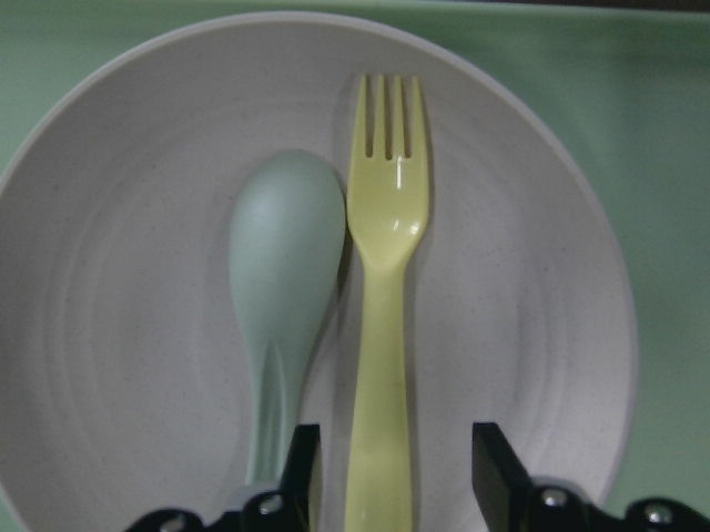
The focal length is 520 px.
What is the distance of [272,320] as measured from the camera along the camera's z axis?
0.159 metres

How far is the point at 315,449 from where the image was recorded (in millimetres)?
130

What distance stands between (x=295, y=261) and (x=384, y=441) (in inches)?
2.56

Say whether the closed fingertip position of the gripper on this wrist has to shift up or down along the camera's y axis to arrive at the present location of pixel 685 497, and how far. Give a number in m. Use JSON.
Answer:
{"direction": "down", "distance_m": 0.020}

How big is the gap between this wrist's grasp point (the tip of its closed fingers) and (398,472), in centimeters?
1.0

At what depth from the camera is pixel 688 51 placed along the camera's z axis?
15.9cm

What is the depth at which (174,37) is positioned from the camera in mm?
136

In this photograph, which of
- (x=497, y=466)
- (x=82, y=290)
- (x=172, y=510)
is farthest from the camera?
(x=82, y=290)

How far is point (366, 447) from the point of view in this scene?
16.7 cm

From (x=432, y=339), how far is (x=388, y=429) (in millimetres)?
32

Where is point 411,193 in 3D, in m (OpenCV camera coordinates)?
(0.017, -0.023, 0.158)

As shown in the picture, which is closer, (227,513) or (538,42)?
(227,513)

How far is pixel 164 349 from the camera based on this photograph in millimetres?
175

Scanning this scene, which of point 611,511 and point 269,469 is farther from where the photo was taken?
point 269,469

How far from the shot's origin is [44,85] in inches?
6.73

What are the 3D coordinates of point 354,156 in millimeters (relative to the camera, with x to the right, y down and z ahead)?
(-1, -34, 159)

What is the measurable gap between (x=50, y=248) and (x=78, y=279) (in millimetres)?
13

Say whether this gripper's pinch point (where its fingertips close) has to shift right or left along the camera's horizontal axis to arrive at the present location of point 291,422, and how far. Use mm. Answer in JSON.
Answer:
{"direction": "left", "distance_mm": 34}

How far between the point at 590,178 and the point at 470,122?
4.6 centimetres

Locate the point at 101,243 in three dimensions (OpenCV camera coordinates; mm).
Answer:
(-83, -8, 167)

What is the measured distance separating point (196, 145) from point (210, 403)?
8.7cm

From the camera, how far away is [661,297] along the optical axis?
167mm

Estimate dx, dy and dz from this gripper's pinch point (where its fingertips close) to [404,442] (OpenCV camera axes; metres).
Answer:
(0.003, -0.001, 0.006)

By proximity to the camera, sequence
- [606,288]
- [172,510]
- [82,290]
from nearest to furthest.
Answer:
[172,510] → [606,288] → [82,290]

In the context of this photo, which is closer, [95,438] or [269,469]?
[269,469]

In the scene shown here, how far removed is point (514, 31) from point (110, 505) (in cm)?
20.5

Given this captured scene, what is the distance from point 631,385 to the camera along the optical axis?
0.478ft
